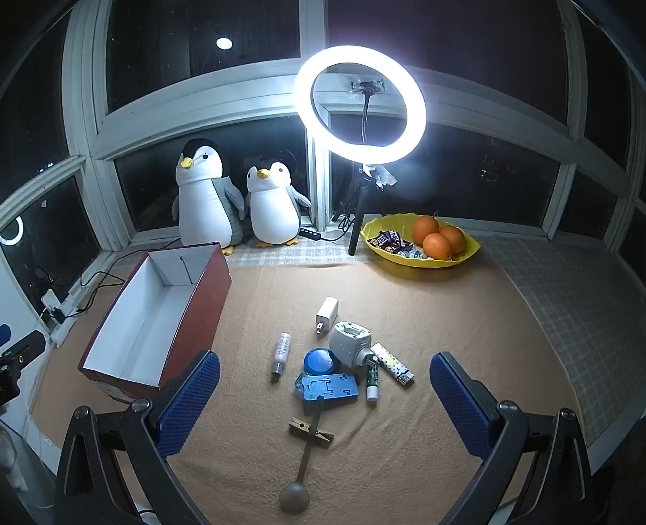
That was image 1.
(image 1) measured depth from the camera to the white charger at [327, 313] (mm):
407
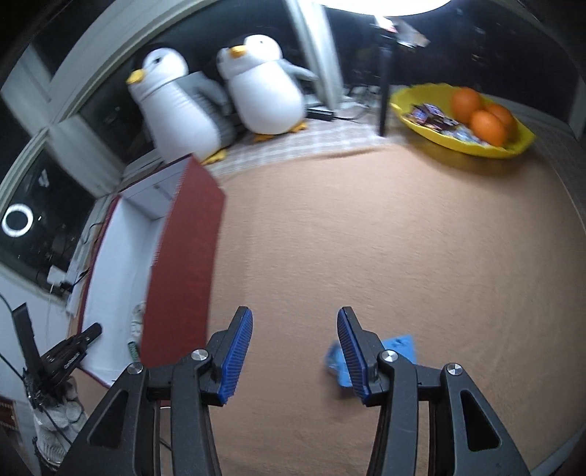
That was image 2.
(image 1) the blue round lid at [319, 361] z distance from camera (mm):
359
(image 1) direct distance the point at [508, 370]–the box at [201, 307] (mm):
536
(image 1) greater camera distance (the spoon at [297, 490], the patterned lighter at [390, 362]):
patterned lighter
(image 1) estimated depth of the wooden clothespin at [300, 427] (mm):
283
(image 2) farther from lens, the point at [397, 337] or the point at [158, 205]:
point at [158, 205]
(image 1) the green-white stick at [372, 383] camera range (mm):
330
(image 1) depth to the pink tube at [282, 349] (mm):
372
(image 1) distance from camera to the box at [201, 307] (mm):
369
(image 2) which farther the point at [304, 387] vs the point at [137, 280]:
point at [137, 280]
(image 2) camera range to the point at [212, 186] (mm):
314
